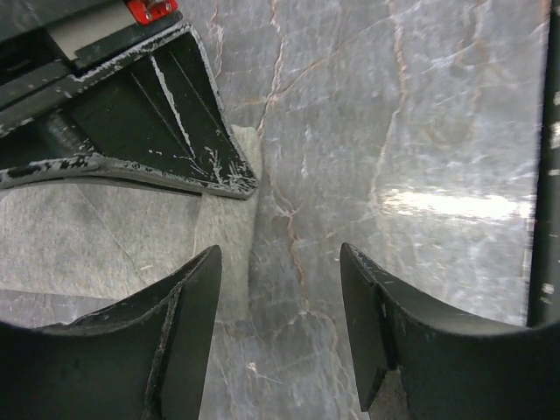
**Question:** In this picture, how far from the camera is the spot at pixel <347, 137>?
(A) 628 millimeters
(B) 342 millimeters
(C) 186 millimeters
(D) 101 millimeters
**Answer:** (C) 186 millimeters

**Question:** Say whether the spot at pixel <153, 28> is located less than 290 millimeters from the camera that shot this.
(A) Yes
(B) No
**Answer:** (A) Yes

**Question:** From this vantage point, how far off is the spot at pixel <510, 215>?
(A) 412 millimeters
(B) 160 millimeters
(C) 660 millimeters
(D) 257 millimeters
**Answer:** (B) 160 millimeters

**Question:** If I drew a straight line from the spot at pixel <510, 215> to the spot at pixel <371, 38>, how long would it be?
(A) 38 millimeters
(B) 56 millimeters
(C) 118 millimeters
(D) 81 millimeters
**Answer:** (C) 118 millimeters

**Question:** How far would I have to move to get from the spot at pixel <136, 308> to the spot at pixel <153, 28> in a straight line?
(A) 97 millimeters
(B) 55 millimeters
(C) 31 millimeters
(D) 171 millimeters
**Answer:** (A) 97 millimeters

